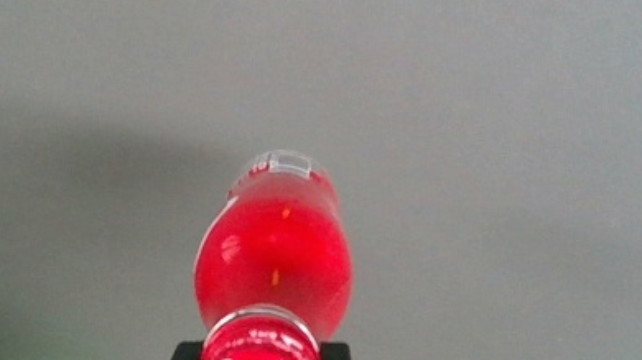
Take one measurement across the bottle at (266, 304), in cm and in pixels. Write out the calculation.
Actual size ≈ 4.2 cm
Edge pixels: (198, 304), (346, 304)
Size in the image = 346 - 198 = 148 px
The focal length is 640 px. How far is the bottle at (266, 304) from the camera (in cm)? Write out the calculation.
Distance = focal length × actual size / size in the image = 640 × 4.2 / 148 = 18.2 cm
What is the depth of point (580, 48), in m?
0.563
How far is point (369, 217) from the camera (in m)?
0.609
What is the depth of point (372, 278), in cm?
63.0
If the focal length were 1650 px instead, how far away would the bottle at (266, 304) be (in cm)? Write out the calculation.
Distance = focal length × actual size / size in the image = 1650 × 4.2 / 148 = 46.8 cm
